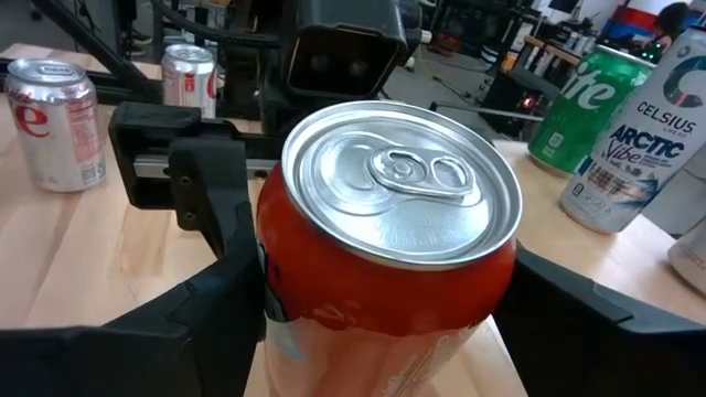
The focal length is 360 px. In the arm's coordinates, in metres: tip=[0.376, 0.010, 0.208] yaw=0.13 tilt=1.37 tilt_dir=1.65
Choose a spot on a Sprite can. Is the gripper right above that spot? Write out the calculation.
Sprite can: at (611, 72)
Going straight down, the gripper lands at: (385, 255)
Gap right in the image ≈ 0.219 m
Gap up in the image ≈ 0.247 m
Image right, in the arm's axes = (cos(yaw), sin(yaw)) = (cos(0.13), sin(0.13)) = (0.992, 0.130)
Image up, in the arm's axes = (-sin(yaw), cos(yaw)) = (-0.130, 0.992)
Move = gap right × image right + gap up × image up = 0.219 × (0.992, 0.130) + 0.247 × (-0.130, 0.992) = (0.185, 0.273) m
Target = tip + move = (0.376, 0.010) + (0.185, 0.273) = (0.561, 0.283) m
Distance to move = √(0.185² + 0.273²) = 0.330 m
Lined up (within 0.02 m)? 0.330 ≥ 0.02, so no
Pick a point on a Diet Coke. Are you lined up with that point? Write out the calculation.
Diet Coke: at (188, 61)
Going straight down, the gripper lands at: (385, 255)
Gap right in the image ≈ -0.199 m
Gap up in the image ≈ 0.368 m
Image right, in the arm's axes = (cos(yaw), sin(yaw)) = (cos(0.13), sin(0.13)) = (0.992, 0.130)
Image up, in the arm's axes = (-sin(yaw), cos(yaw)) = (-0.130, 0.992)
Move = gap right × image right + gap up × image up = -0.199 × (0.992, 0.130) + 0.368 × (-0.130, 0.992) = (-0.245, 0.339) m
Target = tip + move = (0.376, 0.010) + (-0.245, 0.339) = (0.131, 0.349) m
Distance to move = √((-0.245)² + 0.339²) = 0.418 m
Lined up (within 0.02 m)? 0.418 ≥ 0.02, so no
